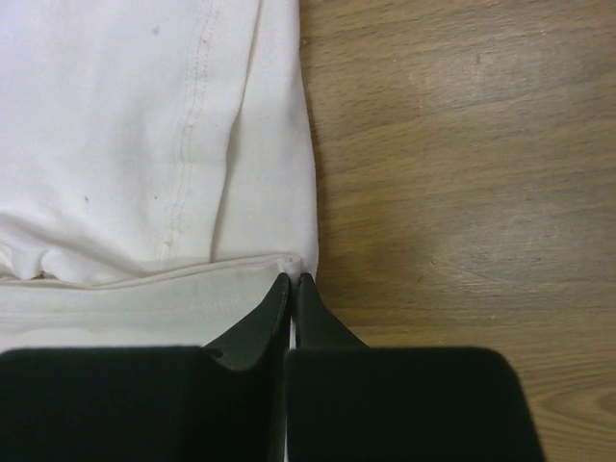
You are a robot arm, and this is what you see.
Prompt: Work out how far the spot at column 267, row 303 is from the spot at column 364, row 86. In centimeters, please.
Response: The distance is about 8.4 cm.

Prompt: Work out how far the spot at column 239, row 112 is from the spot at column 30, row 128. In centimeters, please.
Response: The distance is about 9.1 cm.

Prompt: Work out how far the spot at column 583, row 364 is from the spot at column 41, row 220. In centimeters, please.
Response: The distance is about 23.5 cm.

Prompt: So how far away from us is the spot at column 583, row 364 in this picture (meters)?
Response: Roughly 0.150 m from the viewpoint.

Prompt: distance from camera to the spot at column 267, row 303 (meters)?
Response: Looks like 0.112 m.

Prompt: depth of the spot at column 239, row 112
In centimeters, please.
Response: It's 14.0 cm away.

